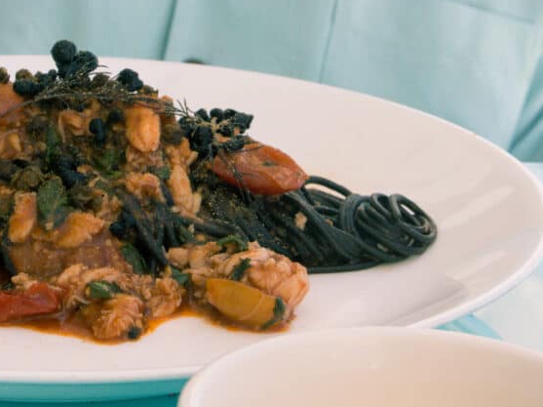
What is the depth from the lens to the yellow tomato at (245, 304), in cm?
82.2
